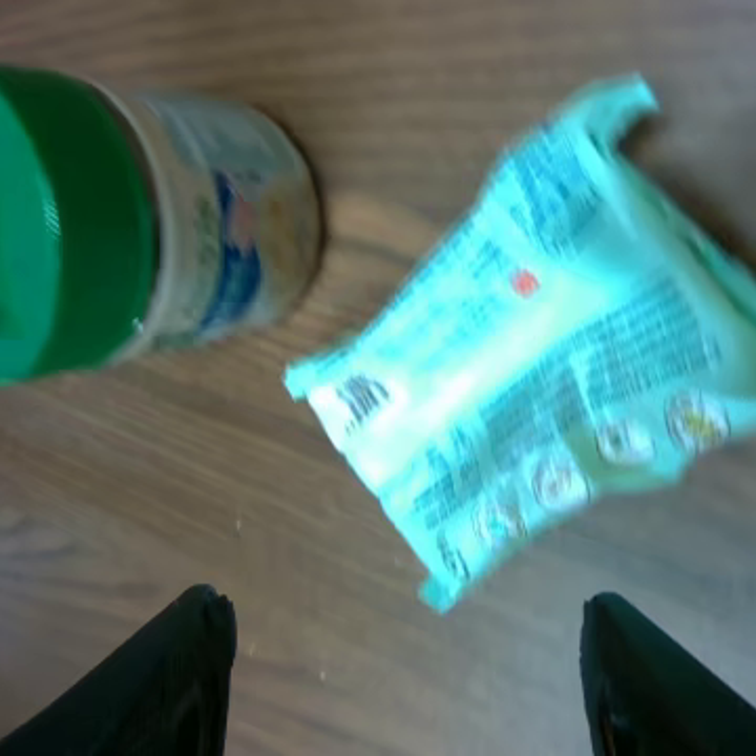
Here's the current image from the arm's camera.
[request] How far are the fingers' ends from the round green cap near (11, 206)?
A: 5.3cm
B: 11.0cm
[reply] B
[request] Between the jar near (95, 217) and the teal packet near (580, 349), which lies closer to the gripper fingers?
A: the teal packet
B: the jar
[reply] A
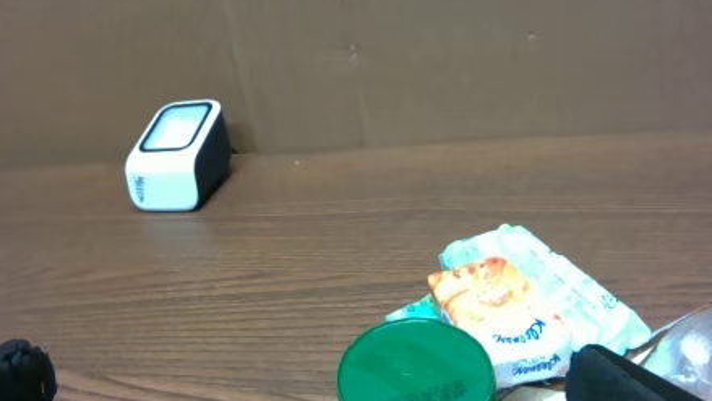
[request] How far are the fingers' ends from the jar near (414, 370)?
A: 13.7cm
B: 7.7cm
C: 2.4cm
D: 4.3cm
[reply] A
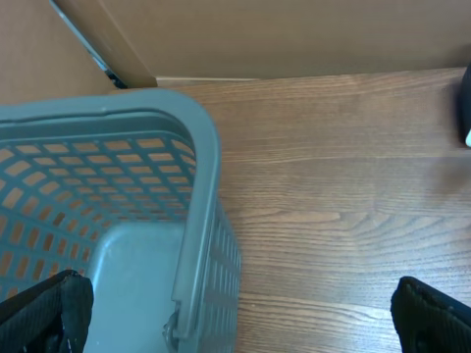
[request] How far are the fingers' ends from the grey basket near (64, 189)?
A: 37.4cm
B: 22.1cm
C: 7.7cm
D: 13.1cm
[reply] A
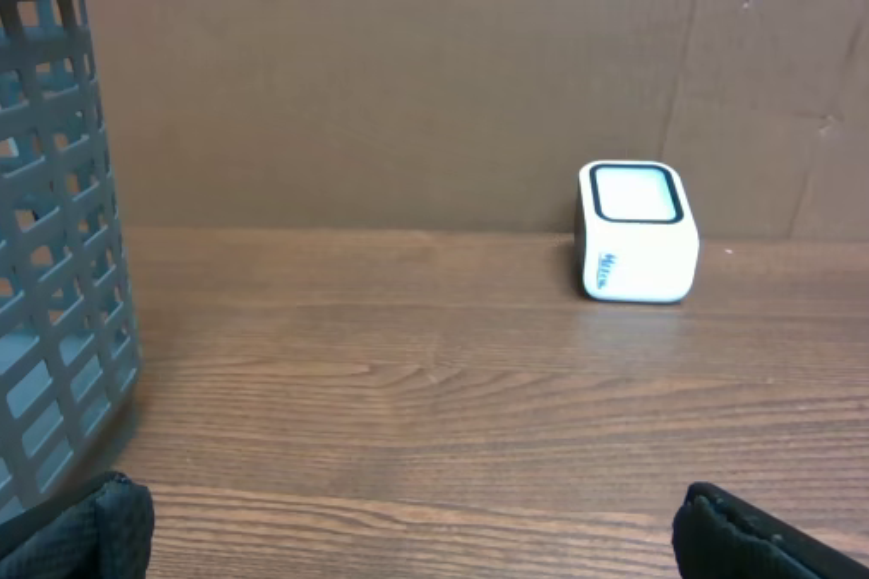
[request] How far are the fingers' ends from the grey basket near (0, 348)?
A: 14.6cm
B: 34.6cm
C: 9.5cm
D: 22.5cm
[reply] D
